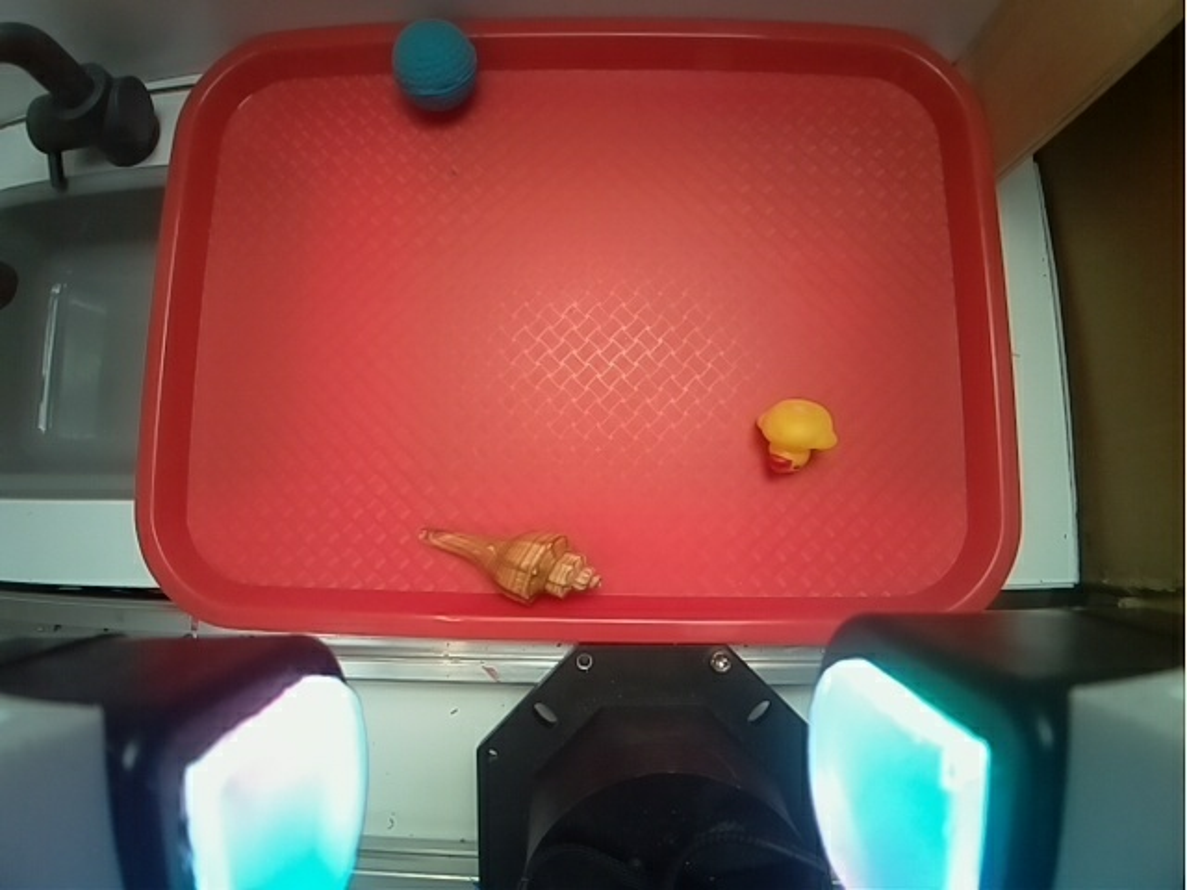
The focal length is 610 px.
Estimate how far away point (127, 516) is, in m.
0.304
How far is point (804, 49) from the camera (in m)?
0.293
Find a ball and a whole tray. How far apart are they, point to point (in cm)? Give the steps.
Ball: at (436, 65), depth ≈ 28.2 cm
Whole tray: at (577, 620), depth ≈ 26.8 cm
Gap across the image ≈ 26.6 cm
Depth gap = 28.2 − 26.8 = 1.4 cm
Straight-line distance = √(gap across the image² + depth gap²) = √(26.6² + 1.4²) = 26.6 cm
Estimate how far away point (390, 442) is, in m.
0.289
